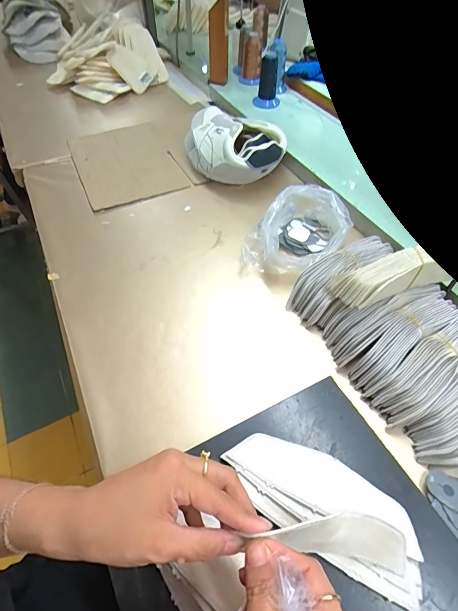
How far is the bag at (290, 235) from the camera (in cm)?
58.7
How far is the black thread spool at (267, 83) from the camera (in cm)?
88.5
